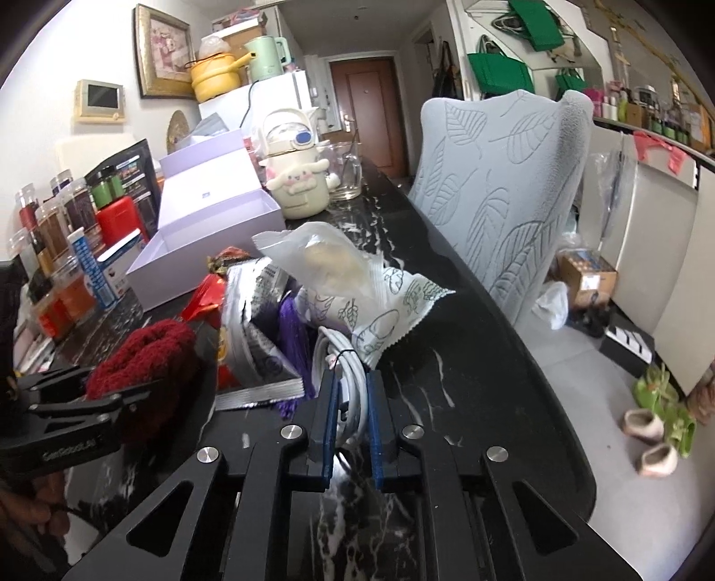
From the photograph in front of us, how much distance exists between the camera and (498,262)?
0.967 ft

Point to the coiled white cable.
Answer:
(353, 380)

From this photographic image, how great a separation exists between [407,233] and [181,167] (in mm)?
585

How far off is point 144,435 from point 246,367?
89 millimetres

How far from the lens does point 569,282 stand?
1073mm

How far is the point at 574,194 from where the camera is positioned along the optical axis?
19.7 centimetres

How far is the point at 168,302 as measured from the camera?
295 mm

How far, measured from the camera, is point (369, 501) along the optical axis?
10.6cm

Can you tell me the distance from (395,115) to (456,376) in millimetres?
4144

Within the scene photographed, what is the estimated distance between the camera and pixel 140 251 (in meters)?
0.40

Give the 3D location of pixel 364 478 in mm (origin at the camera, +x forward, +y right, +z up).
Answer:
(116, 6, -85)

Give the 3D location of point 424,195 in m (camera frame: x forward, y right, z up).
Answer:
(0.526, 0.152, 0.228)

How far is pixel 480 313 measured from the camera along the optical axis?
0.20 m

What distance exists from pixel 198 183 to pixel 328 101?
3.52 metres

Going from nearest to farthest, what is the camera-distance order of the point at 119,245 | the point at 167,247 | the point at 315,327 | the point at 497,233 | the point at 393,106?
the point at 315,327
the point at 497,233
the point at 119,245
the point at 167,247
the point at 393,106

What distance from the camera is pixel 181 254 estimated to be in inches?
11.09

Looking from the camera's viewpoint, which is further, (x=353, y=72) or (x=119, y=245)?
(x=353, y=72)

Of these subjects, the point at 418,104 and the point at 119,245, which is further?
the point at 418,104
